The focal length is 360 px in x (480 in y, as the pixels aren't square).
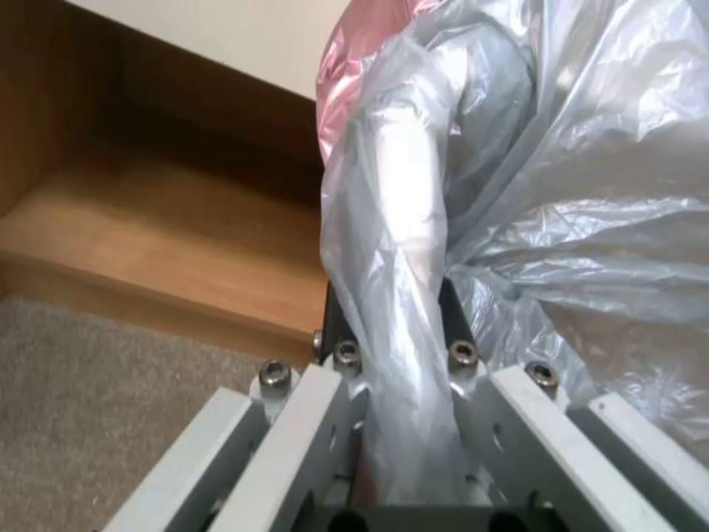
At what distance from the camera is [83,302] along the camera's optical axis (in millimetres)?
405

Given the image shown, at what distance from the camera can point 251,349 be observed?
1.453ft

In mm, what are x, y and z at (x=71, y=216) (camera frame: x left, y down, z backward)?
(318, -40, -402)

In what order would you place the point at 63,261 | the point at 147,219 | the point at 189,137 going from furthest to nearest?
the point at 189,137, the point at 147,219, the point at 63,261

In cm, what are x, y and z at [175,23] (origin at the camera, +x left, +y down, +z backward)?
(12.9, -13.1, -25.9)

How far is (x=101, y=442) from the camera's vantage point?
347 mm

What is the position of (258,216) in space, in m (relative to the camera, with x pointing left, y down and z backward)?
(0.133, -0.050, -0.505)

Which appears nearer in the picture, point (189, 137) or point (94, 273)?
point (94, 273)

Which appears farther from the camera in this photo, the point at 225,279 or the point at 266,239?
the point at 266,239

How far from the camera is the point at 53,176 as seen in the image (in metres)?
0.426

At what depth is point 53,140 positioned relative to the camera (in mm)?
430

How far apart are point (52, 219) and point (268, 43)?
310 millimetres

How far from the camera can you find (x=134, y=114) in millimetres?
553

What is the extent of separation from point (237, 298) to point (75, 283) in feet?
0.566

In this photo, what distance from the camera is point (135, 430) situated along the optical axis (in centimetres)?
36.4

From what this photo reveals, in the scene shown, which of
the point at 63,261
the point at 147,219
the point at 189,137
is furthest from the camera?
the point at 189,137

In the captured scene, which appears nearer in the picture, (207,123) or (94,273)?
(94,273)

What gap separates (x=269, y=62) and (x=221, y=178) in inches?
11.40

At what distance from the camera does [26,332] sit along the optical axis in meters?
0.383

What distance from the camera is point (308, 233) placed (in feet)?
1.704

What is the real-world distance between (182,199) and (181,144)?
0.106 m

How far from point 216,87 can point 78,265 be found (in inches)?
11.70

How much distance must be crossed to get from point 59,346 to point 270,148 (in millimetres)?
365
